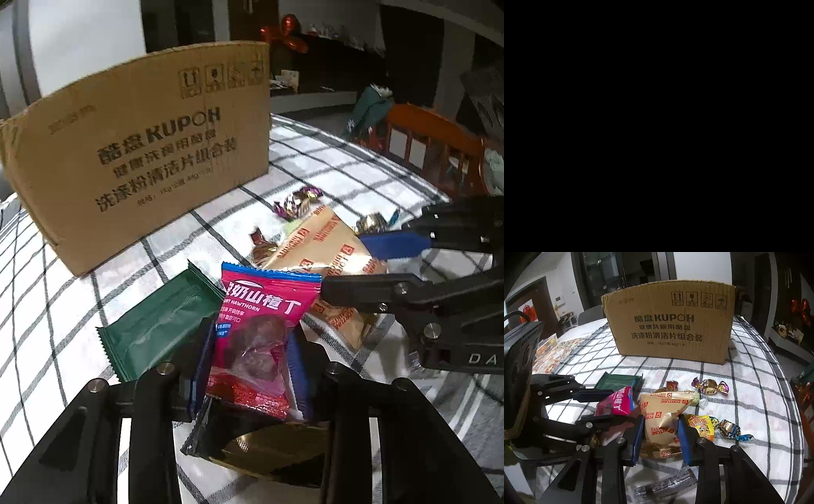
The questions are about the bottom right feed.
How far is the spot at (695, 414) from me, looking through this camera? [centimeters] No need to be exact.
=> 15 cm
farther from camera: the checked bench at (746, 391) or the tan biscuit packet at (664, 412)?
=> The checked bench
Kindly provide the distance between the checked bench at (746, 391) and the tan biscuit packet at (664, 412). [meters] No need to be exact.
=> 0.15 m
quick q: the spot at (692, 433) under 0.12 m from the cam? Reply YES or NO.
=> YES
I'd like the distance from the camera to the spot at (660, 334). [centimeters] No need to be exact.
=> 20 cm
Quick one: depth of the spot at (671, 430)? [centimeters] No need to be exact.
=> 10 cm
